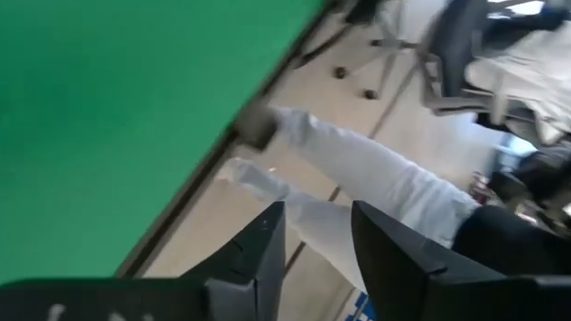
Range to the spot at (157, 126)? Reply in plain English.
The spot at (157, 126) has a depth from the camera of 0.145 metres.
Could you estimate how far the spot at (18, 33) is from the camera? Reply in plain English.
Looking through the camera, the spot at (18, 33) is about 0.102 metres away.
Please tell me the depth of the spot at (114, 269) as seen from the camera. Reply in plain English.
The range from the camera to the spot at (114, 269) is 0.151 metres.
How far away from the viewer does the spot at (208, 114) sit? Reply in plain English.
The spot at (208, 114) appears at a camera distance of 0.162 metres.
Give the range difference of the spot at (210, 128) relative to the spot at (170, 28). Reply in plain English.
Compared with the spot at (170, 28), the spot at (210, 128) is farther from the lens by 0.030 metres.
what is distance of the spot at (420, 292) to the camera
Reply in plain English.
From the viewpoint of this photo, the spot at (420, 292) is 0.059 metres away.
